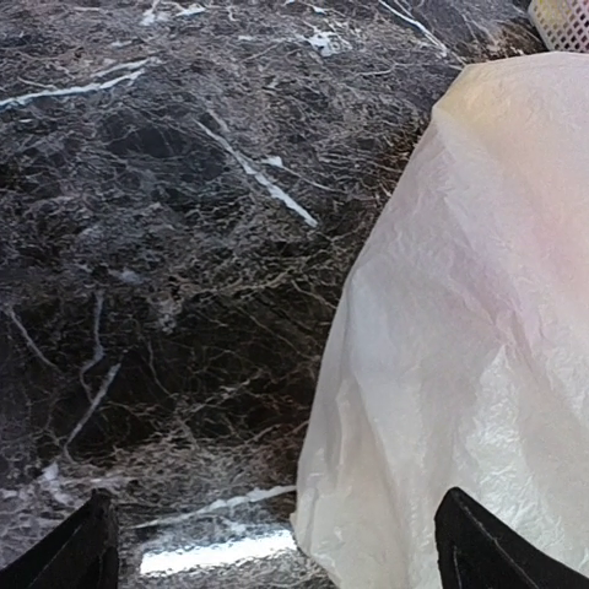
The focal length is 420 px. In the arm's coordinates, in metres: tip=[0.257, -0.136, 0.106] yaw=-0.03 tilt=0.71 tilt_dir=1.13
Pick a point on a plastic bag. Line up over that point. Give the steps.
Plastic bag: at (496, 367)
Going straight down, the gripper lands at: (210, 459)
Error right in the picture ≈ 0.081 m
Error up in the picture ≈ 0.035 m
Picture right, in the arm's axes = (cos(yaw), sin(yaw)) = (cos(-0.03), sin(-0.03)) = (1.000, -0.030)
Picture up, in the arm's axes = (-sin(yaw), cos(yaw)) = (0.030, 1.000)
Move = error right × picture right + error up × picture up = 0.081 × (1.000, -0.030) + 0.035 × (0.030, 1.000) = (0.082, 0.033) m
Goal = tip + move = (0.257, -0.136) + (0.082, 0.033) = (0.339, -0.103) m
Distance to move = √(0.082² + 0.033²) = 0.088 m
Lined up to begin with (within 0.02 m)? 0.088 ≥ 0.02, so no
